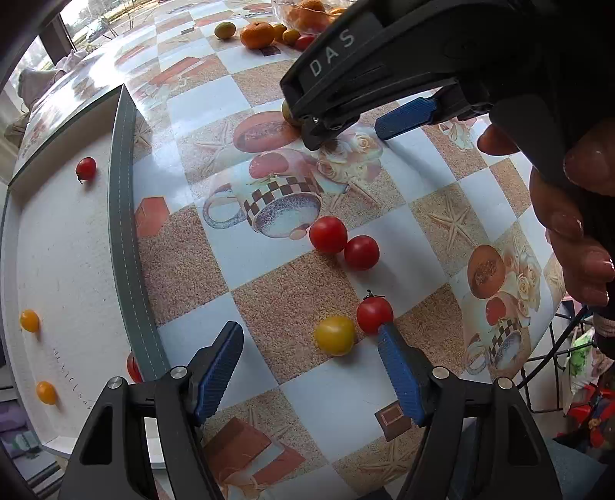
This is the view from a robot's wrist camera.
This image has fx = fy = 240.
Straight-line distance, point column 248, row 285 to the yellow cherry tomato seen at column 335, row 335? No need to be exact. 0.06 m.
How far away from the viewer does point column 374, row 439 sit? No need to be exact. 0.11 m.
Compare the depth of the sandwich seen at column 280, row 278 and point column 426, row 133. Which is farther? No sandwich visible.
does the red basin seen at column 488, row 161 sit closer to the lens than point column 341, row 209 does Not in frame.
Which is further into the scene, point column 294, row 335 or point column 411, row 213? Point column 411, row 213.
